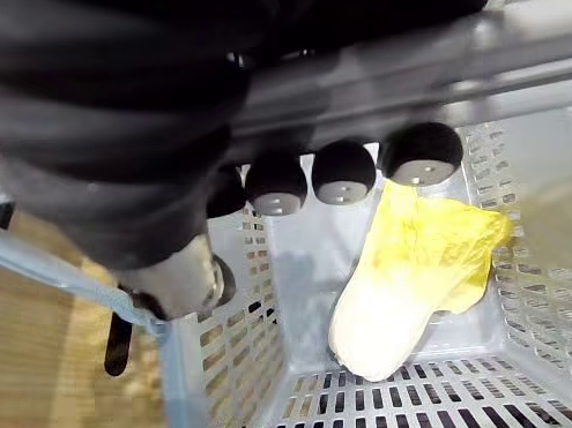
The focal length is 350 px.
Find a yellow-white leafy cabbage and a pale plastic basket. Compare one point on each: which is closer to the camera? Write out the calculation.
Yellow-white leafy cabbage: pixel (408, 275), depth ≈ 29.2 cm
Pale plastic basket: pixel (245, 404), depth ≈ 25.2 cm
Compare the depths: 25.2 < 29.2
Answer: pale plastic basket
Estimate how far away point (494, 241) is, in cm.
27.4
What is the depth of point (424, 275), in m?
0.288
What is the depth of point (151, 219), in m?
0.063
